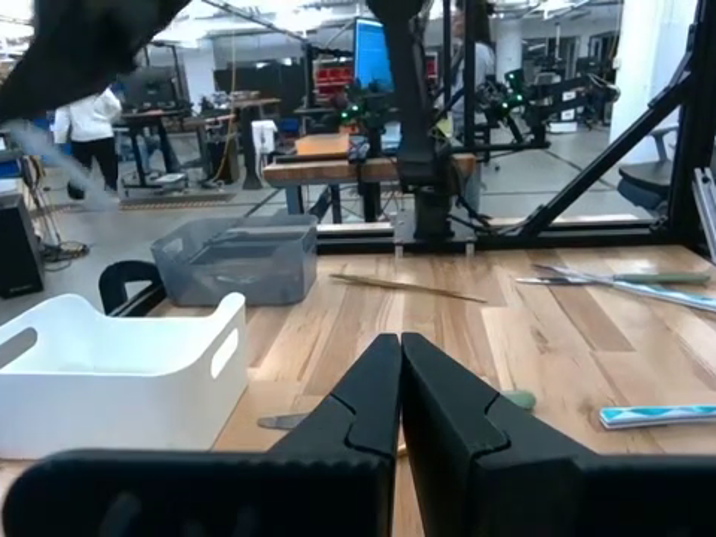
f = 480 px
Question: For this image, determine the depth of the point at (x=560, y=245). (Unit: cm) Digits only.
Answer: 70.2

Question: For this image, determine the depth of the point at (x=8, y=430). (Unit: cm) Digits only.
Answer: 34.2

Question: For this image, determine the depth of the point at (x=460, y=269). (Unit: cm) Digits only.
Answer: 65.2

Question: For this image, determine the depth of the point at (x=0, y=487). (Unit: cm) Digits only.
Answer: 32.9

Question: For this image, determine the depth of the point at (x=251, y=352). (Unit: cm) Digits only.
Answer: 48.2

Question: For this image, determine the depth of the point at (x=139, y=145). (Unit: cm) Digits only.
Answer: 473.3

